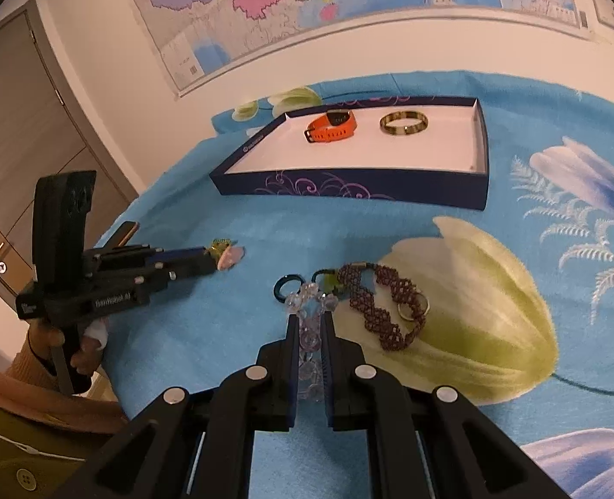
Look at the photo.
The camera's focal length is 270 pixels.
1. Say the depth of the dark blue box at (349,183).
It's roughly 21.2 cm from the lens.
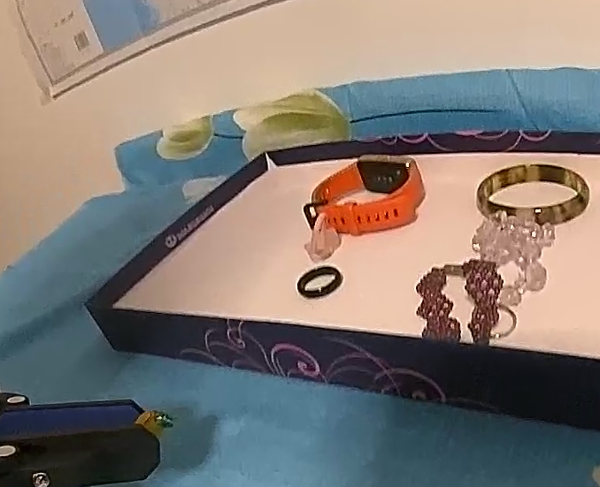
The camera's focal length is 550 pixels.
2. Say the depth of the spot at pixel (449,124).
It's roughly 40.1 cm from the lens.
